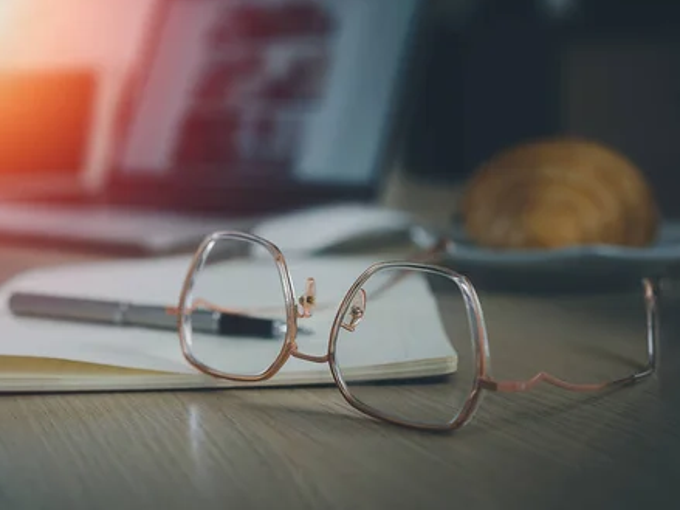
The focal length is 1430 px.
[request] Depth of the croissant at (559, 197) from the viewer? In inches, please. A rough figure will do. Tell me briefly.
[reply] Roughly 27 inches.
[request] Range to the laptop at (185, 110)? In inches, please. A rough figure will do. Answer in a sentence.
[reply] It's about 41 inches away.
[request] How far away does the eyeglasses at (369, 329) sit from the point where this was shot? In inches, please. A rough figure will do. Tell me briefly.
[reply] About 22 inches from the camera.
[request] From the camera, how far is the notebook at (158, 352)? In inches, please. A rough figure will do. Answer in a sentence.
[reply] I'd estimate 21 inches.
